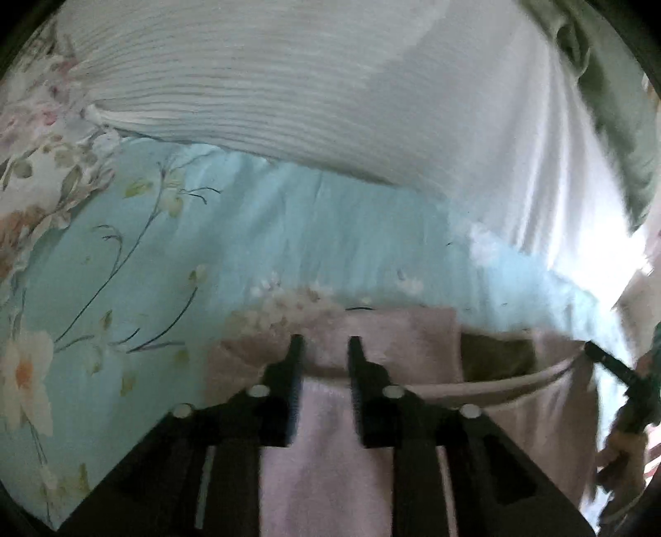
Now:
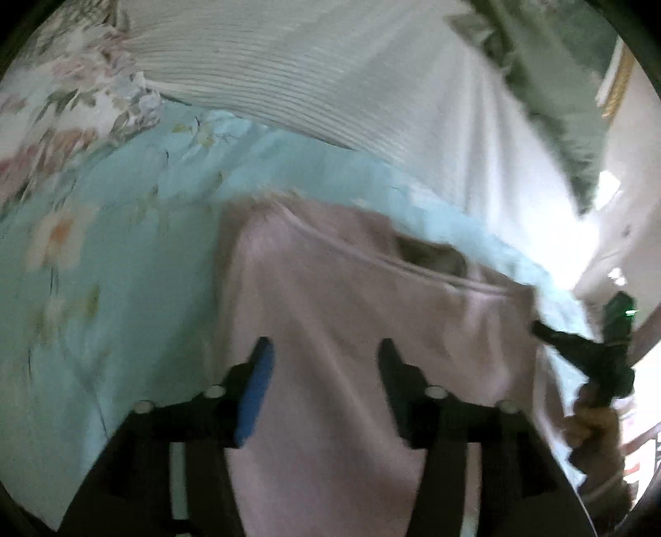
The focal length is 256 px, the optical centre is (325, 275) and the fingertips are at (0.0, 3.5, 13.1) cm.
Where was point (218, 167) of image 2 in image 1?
[192, 256]
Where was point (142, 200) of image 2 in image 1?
[94, 332]
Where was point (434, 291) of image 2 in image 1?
[506, 415]
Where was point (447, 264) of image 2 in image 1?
[517, 363]
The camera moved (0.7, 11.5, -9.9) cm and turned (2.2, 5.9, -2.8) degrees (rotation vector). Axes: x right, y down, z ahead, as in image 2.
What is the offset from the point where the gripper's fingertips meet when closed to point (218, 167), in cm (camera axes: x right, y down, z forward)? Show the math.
In image 1: (192, 256)
Lens distortion: too large to triangulate
Depth by eye: about 26.3 cm
Right of the camera: about -12.6 cm
Down from the camera: about -12.7 cm
Offset = (right, down, depth) - fingertips = (-12.6, -12.7, 26.3) - (0.0, 3.5, 13.1) = (-12.6, -16.2, 13.2) cm
Is that point where the fingertips would close? no
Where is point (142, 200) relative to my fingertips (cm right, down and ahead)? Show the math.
In image 1: (94, 332)
Lens distortion: too large to triangulate
Depth by eye: about 20.2 cm
Right of the camera: about -18.6 cm
Down from the camera: about -7.7 cm
Offset = (right, down, depth) - fingertips = (-18.6, -7.7, 20.2) - (0.0, 3.5, 13.1) = (-18.6, -11.2, 7.1) cm
Is that point where the fingertips would close? no
